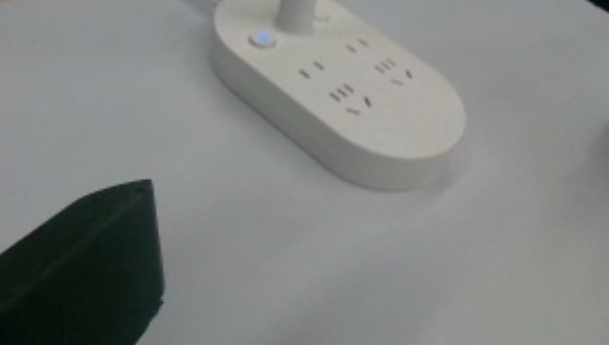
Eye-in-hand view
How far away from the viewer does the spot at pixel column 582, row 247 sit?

0.284m.

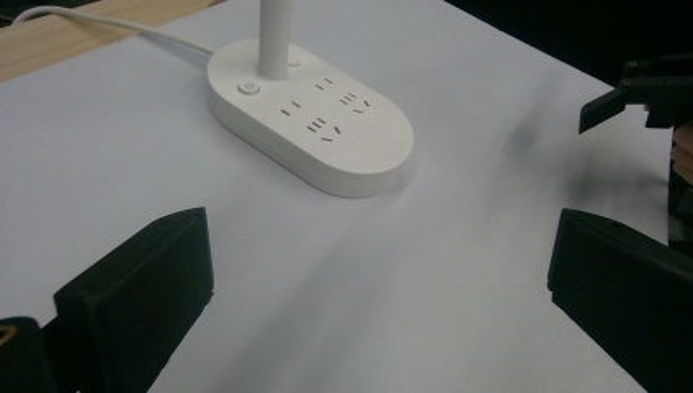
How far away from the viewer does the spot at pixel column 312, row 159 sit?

0.247m.

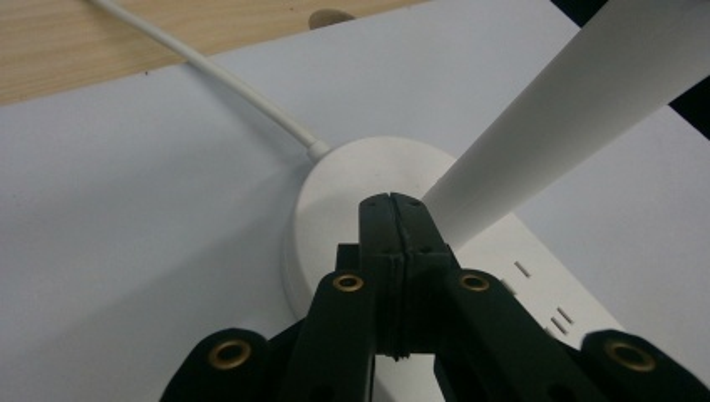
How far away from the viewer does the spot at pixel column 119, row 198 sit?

0.141m.

